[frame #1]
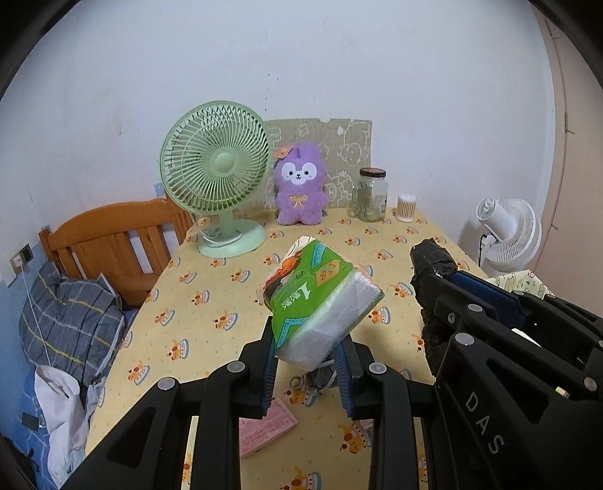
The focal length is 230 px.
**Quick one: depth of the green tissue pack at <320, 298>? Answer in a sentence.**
It's 3.8 inches away.

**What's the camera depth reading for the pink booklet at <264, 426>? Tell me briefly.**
7.6 inches, roughly.

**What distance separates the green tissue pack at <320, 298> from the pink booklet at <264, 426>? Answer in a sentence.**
I get 7.4 inches.

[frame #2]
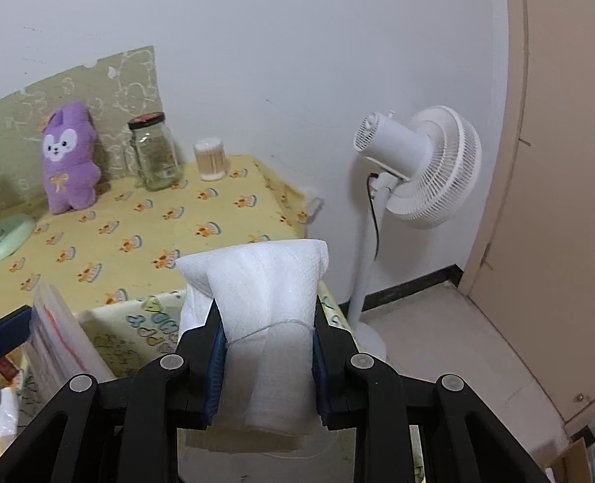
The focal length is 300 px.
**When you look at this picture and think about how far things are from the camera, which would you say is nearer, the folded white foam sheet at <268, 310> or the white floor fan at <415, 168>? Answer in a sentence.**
The folded white foam sheet is closer.

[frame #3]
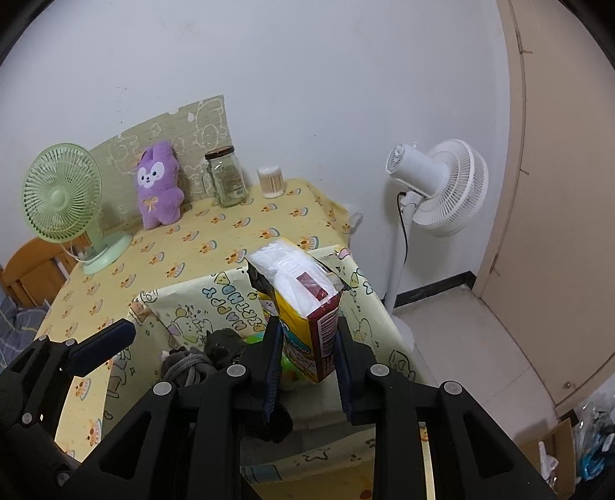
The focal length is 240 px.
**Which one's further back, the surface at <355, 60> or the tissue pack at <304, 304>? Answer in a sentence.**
That would be the surface at <355, 60>.

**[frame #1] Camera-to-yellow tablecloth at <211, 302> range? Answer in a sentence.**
The depth is 14.6 inches.

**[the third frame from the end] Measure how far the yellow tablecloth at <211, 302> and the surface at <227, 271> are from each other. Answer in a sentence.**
That's roughly 3.5 inches.

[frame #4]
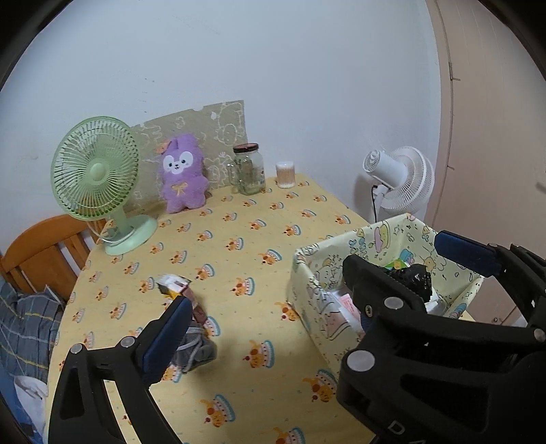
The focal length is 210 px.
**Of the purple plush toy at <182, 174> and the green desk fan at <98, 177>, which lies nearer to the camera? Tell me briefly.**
Going with the green desk fan.

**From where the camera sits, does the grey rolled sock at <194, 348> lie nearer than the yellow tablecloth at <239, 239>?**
Yep

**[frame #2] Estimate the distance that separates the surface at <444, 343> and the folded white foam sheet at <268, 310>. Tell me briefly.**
46.4 inches or so.

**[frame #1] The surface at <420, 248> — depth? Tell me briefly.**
Estimated at 5.5 inches.

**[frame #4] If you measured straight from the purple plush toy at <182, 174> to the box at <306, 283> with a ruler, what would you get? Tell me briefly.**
About 18.8 inches.

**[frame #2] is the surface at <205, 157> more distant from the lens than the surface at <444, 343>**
Nope

